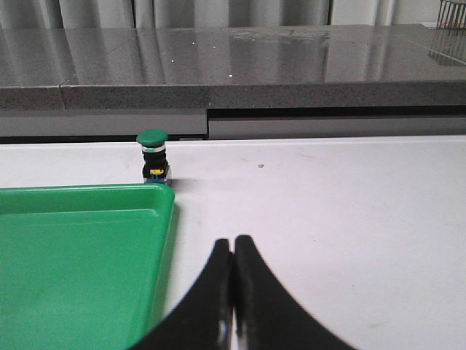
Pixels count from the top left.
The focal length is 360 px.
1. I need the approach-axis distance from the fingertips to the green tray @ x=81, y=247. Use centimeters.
Something like 22.1 cm.
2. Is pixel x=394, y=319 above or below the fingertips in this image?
Pixel x=394, y=319 appears below the fingertips in the image.
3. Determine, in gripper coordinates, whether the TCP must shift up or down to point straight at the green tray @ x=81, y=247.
Shift down.
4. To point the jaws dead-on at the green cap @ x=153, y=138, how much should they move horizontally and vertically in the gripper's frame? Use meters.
Go 0.099 m to the left and 0.048 m down.
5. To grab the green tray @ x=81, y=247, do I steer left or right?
Hmm, left.
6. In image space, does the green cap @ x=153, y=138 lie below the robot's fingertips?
No.
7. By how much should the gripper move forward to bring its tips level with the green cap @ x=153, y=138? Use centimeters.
Approx. 31.7 cm.
